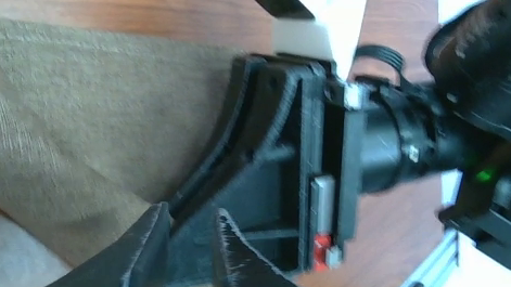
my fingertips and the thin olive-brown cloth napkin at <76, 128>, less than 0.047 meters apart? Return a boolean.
False
